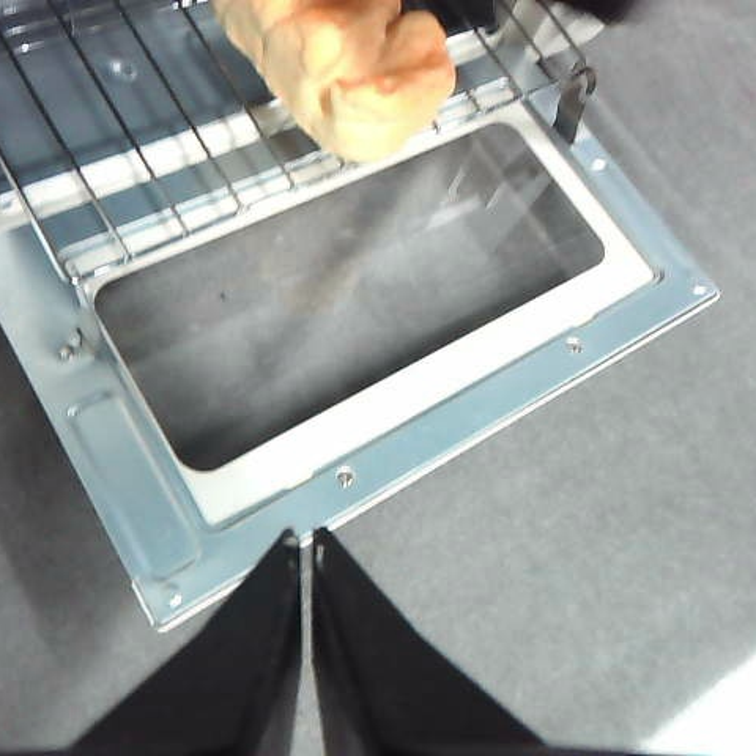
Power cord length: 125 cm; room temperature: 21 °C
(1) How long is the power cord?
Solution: 125 cm
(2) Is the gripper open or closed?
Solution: The gripper is closed, or very nearly so, with its fingertips almost touching.
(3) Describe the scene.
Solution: A small oven with its glass-windowed door folded down sits on a grey surface, seen from above. A wire rack sticks out over the door, with a golden-brown, bread-like item on it. Two dark gripper fingers point in from the bottom of the view.
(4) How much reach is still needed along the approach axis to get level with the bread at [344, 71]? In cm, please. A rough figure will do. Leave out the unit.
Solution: 16
